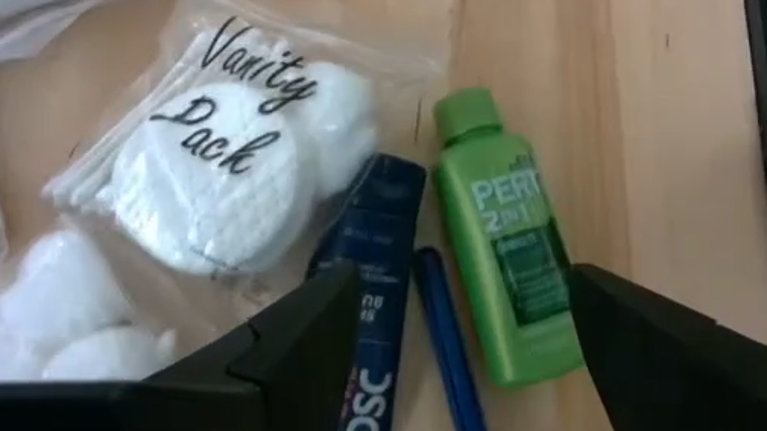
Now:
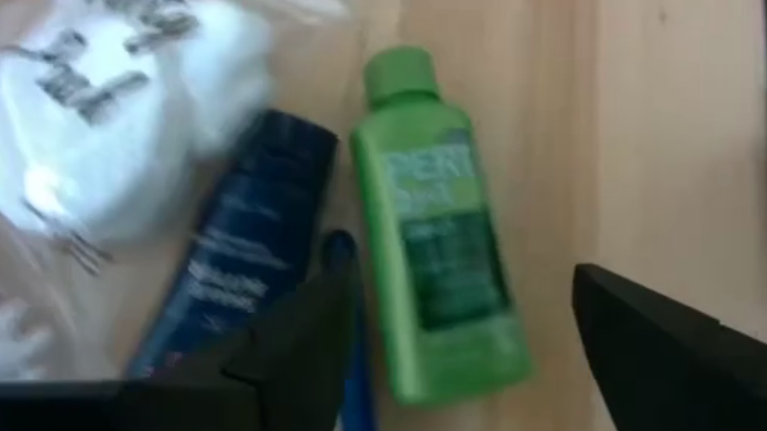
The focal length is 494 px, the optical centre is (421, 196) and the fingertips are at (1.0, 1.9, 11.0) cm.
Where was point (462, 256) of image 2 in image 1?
[542, 264]
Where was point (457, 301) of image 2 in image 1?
[543, 300]
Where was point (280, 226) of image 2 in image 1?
[390, 249]
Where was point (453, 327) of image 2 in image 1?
[541, 322]
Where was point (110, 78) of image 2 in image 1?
[245, 136]
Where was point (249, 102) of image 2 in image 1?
[363, 149]
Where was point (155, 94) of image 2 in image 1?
[287, 149]
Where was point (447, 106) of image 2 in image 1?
[510, 136]
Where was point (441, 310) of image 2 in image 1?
[533, 309]
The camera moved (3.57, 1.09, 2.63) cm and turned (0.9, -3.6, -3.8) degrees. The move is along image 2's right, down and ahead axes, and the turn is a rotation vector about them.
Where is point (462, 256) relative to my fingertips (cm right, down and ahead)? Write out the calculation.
Same point in image 1: (542, 264)
Lens distortion: small
Without the rotation = (542, 264) rotated by (-0.9, 3.6, 3.8) degrees = (571, 282)
Parallax in x = 571 - 462 = 109 px
Pixels from centre = 571 - 421 = 150 px
Depth = (focal length * move right - pixels from centre * move ahead) / parallax = (494 * 3.57 - 150 * 2.63) / 109 = (1763.58 - 394.5) / 109 = 1369.08 / 109 = 12.6 cm
Right of the camera = (x - centre x) * depth / focal length = (462 - 421) * 12.6 / 494 = 1.0 cm
Down from the camera = (y - centre y) * depth / focal length = (256 - 196) * 12.6 / 494 = 1.5 cm
Offset = (right, down, depth) - fingertips = (1.0, 1.5, 12.6) - (1.0, 1.9, 11.0) = (0.0, -0.4, 1.6) cm
Between the fingers? no
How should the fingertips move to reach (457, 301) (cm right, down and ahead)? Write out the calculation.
Same point in image 1: (543, 300)
Lens distortion: small
Without the rotation = (543, 300) rotated by (-0.9, 3.6, 3.8) degrees = (569, 319)
Parallax in x = 569 - 457 = 112 px
Pixels from centre = 569 - 421 = 148 px
Depth = (focal length * move right - pixels from centre * move ahead) / parallax = (494 * 3.57 - 148 * 2.63) / 112 = (1763.58 - 389.24) / 112 = 1374.34 / 112 = 12.3 cm
Right of the camera = (x - centre x) * depth / focal length = (457 - 421) * 12.3 / 494 = 0.9 cm
Down from the camera = (y - centre y) * depth / focal length = (301 - 196) * 12.3 / 494 = 2.6 cm
Offset = (right, down, depth) - fingertips = (0.9, 2.6, 12.3) - (1.0, 1.9, 11.0) = (-0.1, 0.7, 1.3) cm
Between the fingers? maybe
